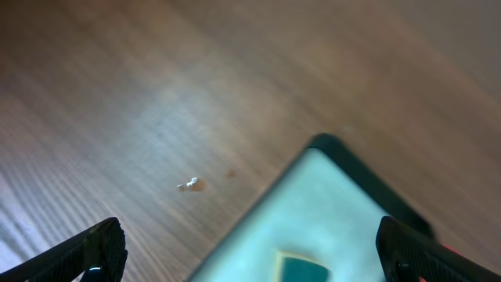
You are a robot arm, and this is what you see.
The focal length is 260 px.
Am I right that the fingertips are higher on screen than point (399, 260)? Yes.
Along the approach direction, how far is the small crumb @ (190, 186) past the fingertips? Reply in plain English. Along the tool axis, the small crumb @ (190, 186) sits beyond the tool tip by 17.0 cm.
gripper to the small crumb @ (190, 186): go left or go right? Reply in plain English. The small crumb @ (190, 186) is positioned to the gripper's left.
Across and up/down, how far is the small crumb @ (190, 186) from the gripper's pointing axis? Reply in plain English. The in-plane displacement from the gripper axis to the small crumb @ (190, 186) amounts to 6.9 cm left and 10.3 cm down.
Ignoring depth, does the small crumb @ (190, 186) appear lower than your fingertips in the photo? No.
